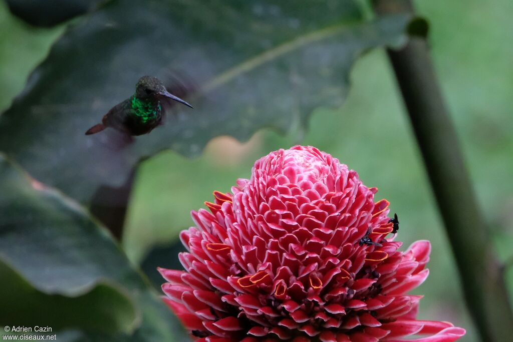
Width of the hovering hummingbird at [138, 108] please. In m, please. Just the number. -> 0.024
